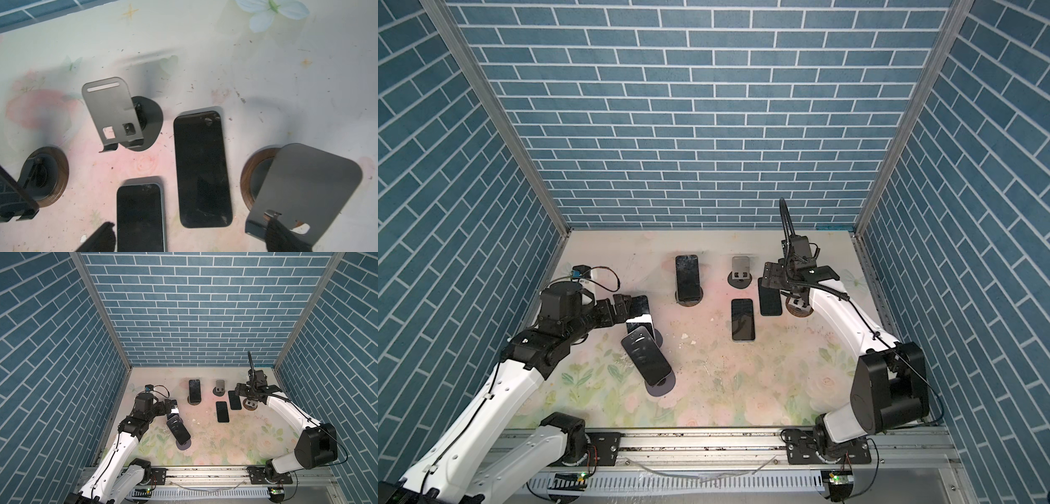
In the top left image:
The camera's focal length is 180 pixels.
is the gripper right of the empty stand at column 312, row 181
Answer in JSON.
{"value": false}
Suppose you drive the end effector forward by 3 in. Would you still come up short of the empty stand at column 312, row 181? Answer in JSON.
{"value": false}
